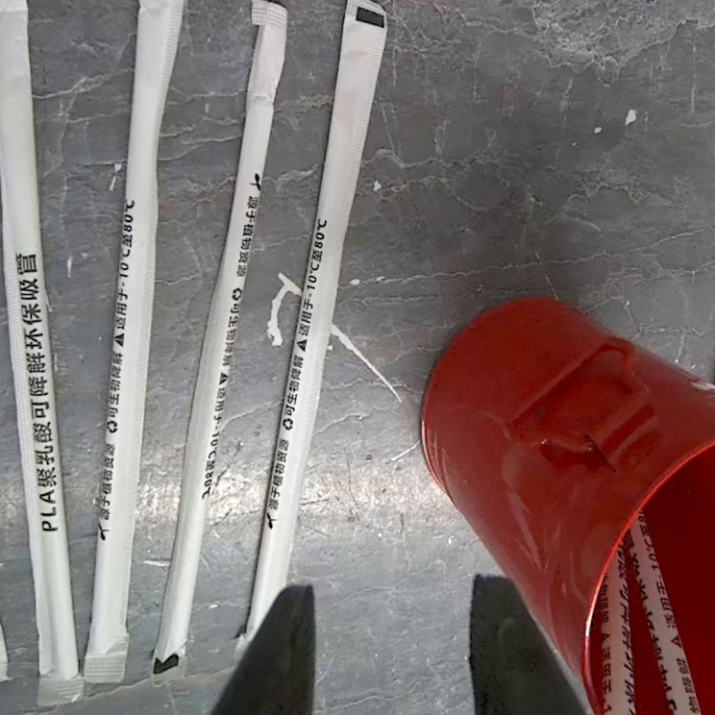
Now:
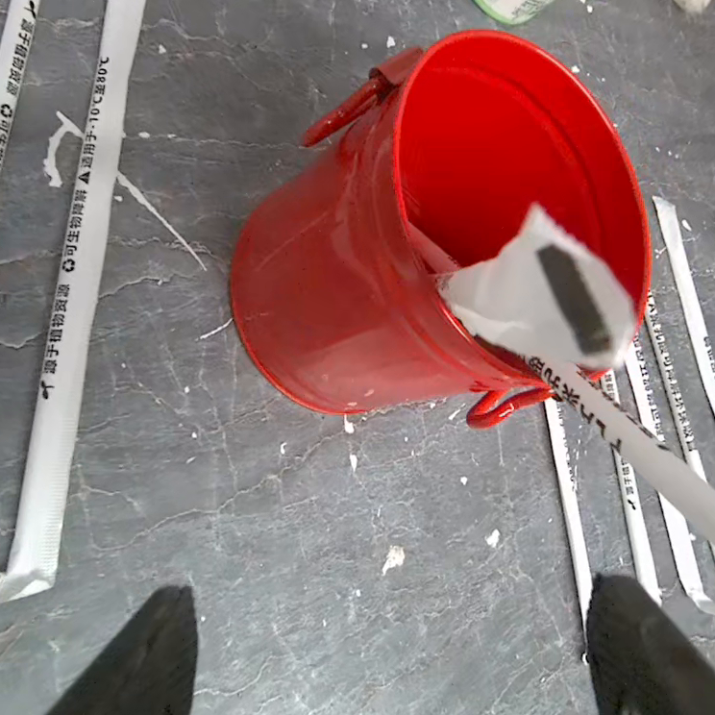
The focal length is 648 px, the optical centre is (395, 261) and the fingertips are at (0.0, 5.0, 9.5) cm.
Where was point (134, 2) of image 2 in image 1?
[352, 147]
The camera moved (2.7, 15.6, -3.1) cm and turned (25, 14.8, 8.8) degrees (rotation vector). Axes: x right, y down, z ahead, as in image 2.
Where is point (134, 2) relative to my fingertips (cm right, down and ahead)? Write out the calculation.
Same point in image 1: (352, 147)
Lens distortion: small
Without the rotation = (352, 147) rotated by (-25, -14.8, -8.8) degrees = (176, 460)
Disparity in y = 460 - 2 = 458 px
Pixels from centre = 460 - 261 = 199 px
Depth = (focal length × move down - pixels from centre × move ahead) / disparity = (648 × 15.6 - 199 × (-3.1)) / 458 = (10108.8 - (-616.9)) / 458 = 10725.7 / 458 = 23.4 cm
Right of the camera ≈ -9.4 cm
Down from the camera ≈ -8.8 cm
Offset = (right, down, depth) - fingertips = (-9.4, -8.8, 23.4) - (0.0, 5.0, 9.5) = (-9.4, -13.8, 13.9) cm
Is that point where the fingertips would close? no
